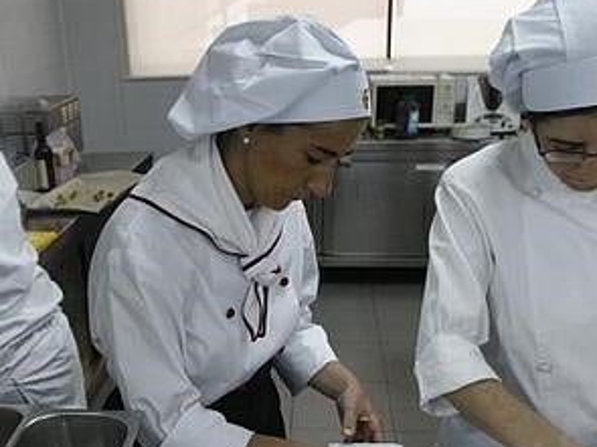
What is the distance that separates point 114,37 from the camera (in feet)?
13.2

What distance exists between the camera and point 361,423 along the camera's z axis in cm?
125

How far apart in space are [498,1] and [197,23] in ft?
5.39

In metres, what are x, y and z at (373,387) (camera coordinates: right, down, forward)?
(0.30, 0.67, 2.87)

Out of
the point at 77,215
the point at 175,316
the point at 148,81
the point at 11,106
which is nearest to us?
the point at 175,316

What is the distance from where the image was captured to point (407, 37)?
404 centimetres

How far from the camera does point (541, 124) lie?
106 cm

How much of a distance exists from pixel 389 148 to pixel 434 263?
262cm

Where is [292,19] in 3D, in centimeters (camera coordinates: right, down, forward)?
(-1, -30, 106)

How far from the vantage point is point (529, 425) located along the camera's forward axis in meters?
0.96

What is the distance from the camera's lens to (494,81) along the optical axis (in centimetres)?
114

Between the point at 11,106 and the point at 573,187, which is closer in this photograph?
the point at 573,187

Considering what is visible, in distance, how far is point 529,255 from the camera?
43.8 inches

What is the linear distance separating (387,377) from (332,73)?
215cm

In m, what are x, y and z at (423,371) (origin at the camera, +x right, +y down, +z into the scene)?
(0.18, 0.22, 1.04)

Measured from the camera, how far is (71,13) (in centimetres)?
398

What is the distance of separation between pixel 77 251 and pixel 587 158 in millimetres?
2094

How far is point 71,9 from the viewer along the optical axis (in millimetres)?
3977

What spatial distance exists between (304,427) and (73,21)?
2690 mm

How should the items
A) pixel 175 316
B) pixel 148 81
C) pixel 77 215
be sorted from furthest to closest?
pixel 148 81 → pixel 77 215 → pixel 175 316

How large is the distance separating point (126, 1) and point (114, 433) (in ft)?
11.5

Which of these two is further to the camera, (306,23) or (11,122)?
(11,122)

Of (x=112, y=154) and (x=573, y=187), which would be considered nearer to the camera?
(x=573, y=187)
